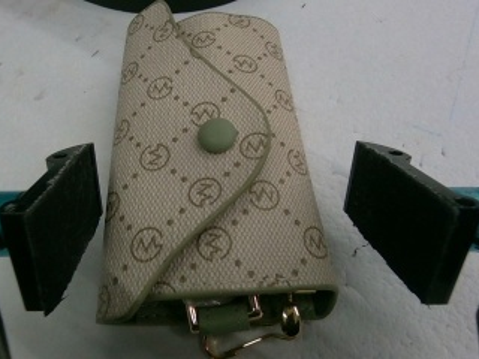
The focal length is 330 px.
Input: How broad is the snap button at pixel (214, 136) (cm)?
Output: 1.0 centimeters.
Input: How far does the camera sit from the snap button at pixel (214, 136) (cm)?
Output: 8.4 centimeters.
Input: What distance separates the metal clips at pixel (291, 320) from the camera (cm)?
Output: 8.5 centimeters.
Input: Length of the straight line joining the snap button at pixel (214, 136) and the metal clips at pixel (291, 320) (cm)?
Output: 5.2 centimeters.
